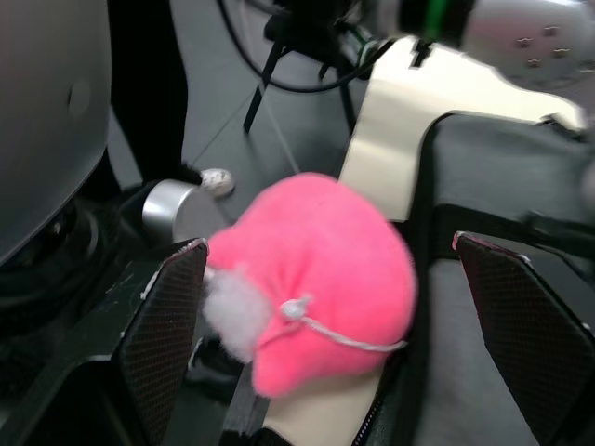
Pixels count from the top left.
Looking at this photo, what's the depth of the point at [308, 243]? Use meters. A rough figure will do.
0.14

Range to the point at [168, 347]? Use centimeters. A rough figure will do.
7

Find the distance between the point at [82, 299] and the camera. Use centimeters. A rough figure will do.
26

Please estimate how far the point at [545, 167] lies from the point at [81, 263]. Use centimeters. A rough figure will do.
31

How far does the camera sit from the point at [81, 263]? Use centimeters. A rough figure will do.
26

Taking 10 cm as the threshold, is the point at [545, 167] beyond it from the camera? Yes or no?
yes

